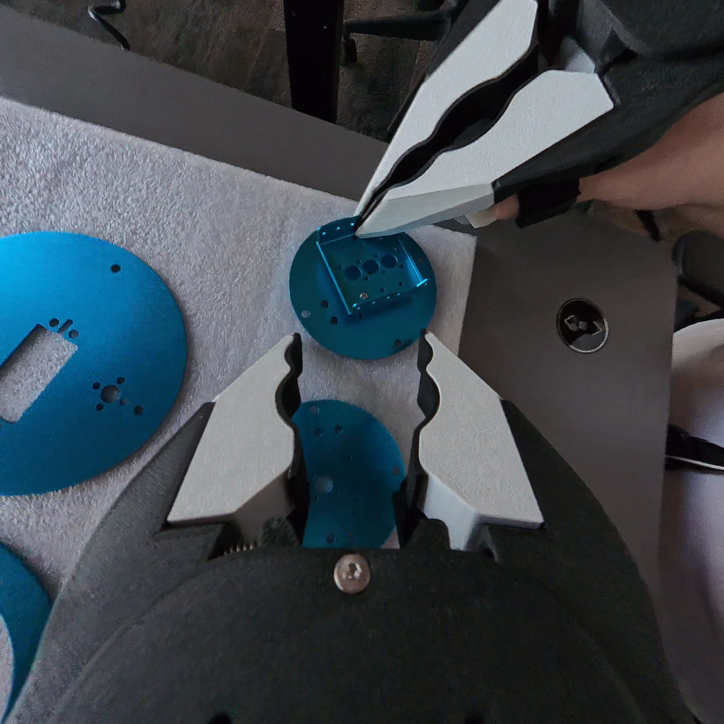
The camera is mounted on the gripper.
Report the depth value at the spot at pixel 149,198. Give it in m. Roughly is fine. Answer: 0.16 metres
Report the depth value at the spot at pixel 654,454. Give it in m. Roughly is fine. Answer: 0.18 metres
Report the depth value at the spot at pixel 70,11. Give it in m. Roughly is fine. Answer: 0.92 metres
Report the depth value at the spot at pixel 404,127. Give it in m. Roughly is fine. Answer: 0.13 metres
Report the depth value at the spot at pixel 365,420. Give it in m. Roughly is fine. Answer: 0.15 metres
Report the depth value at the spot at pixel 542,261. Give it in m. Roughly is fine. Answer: 0.19 metres
